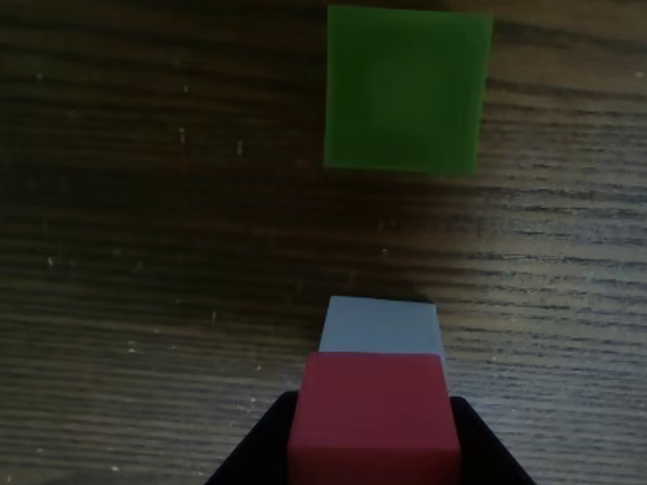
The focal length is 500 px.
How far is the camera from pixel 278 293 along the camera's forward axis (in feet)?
0.41

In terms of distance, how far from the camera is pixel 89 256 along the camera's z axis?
0.13m

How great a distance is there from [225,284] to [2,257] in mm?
55

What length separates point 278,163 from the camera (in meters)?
0.11

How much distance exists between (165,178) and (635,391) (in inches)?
5.05

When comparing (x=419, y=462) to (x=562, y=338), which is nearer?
(x=419, y=462)

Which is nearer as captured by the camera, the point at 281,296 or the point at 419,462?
the point at 419,462

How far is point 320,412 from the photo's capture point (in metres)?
0.08

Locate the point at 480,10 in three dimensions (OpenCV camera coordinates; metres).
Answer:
(0.032, -0.047, 0.099)

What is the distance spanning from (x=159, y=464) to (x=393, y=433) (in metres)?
0.10

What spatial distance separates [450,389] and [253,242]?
0.207 ft

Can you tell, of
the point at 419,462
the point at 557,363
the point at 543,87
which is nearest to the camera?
the point at 419,462

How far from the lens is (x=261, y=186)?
11.6cm

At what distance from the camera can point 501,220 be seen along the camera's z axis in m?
0.11

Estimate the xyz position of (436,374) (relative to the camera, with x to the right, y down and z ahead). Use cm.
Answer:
(2.1, 2.4, 9.0)

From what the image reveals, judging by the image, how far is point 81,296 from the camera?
13.1cm

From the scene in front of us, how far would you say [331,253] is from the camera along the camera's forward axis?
12.0cm

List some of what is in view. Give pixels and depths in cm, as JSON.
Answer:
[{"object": "red cube", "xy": [374, 433], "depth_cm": 7.7}, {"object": "green cube", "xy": [407, 89], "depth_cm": 8.1}, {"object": "wooden counter", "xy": [69, 240], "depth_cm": 12.6}, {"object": "blue cube", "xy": [380, 329], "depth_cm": 10.8}]
